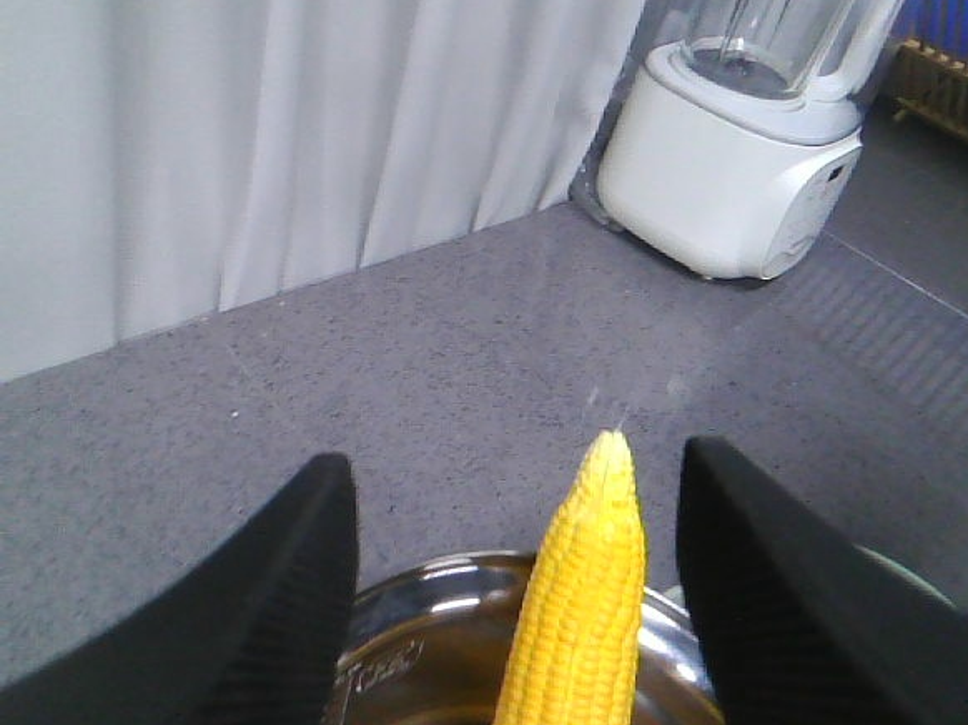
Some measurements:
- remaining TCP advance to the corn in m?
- around 0.110 meters
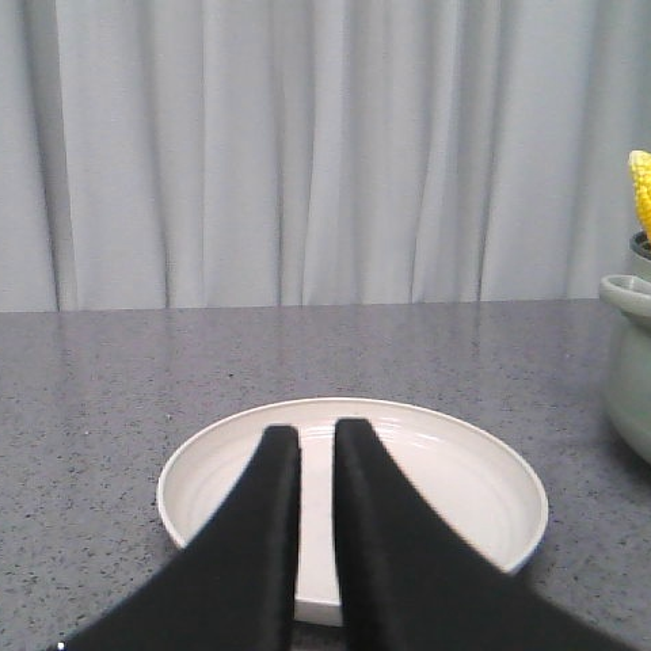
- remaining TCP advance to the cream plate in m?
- around 0.215 meters
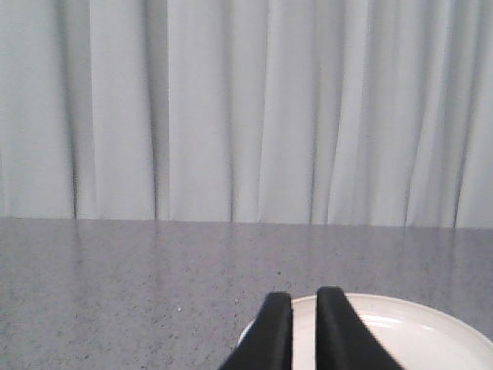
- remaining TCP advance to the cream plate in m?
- around 0.220 meters
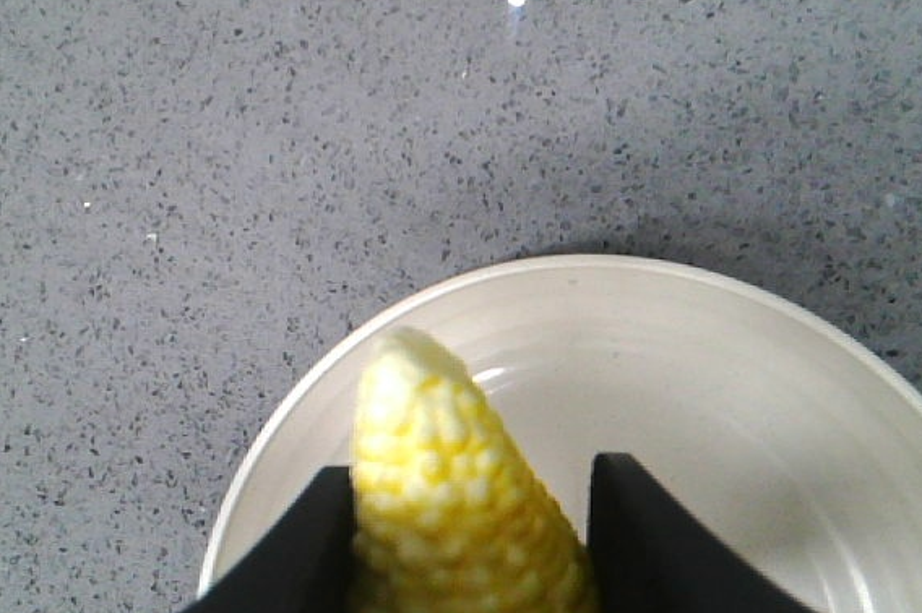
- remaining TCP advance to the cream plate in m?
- around 0.071 meters
